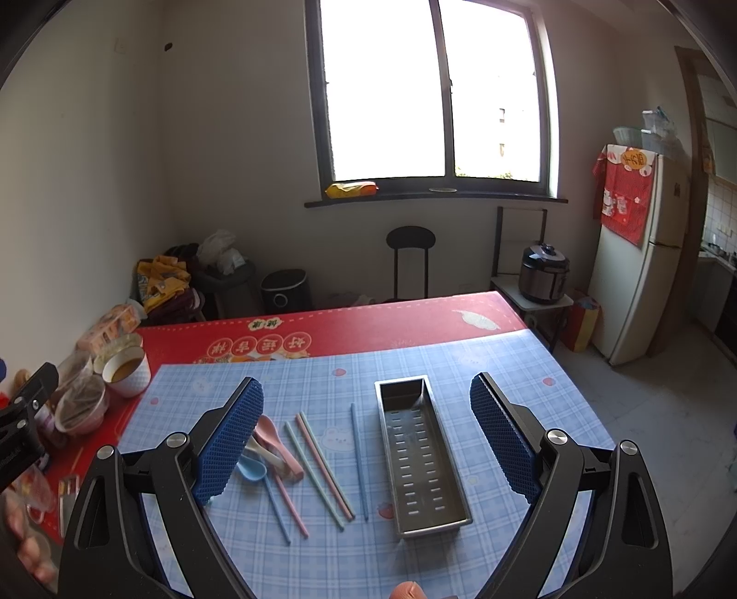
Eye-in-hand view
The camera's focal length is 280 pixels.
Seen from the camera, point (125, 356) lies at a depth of 22.2 inches.
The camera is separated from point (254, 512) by 12.5 inches.
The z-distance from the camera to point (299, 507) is 13.0 inches.
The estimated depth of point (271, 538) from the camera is 11.1 inches.
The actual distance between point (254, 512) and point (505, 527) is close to 14.2 inches.
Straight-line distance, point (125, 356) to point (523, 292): 66.7 inches.
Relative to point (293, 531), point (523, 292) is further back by 40.8 inches.
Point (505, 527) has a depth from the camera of 10.4 inches.
